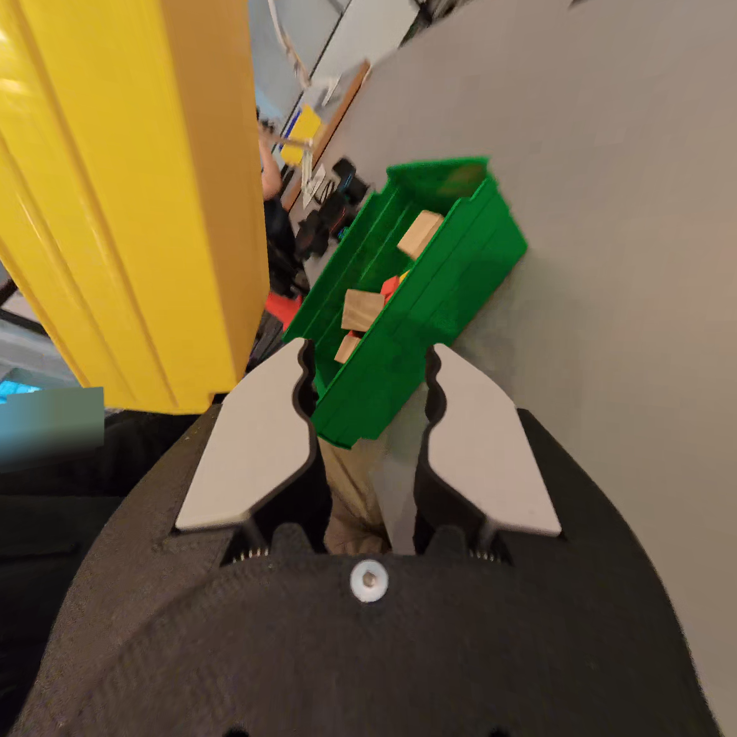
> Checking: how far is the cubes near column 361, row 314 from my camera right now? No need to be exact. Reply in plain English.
Roughly 41 centimeters.
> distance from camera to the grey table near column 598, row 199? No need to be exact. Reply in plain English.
Estimated at 27 centimeters.
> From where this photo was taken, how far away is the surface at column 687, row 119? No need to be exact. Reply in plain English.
Somewhere near 24 centimeters.
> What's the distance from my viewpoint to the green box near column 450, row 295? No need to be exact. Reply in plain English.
Looks like 30 centimeters.
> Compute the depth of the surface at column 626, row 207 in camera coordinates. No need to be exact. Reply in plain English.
The depth is 25 centimeters.
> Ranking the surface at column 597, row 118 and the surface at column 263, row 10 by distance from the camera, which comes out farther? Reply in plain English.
The surface at column 263, row 10, it's more distant.
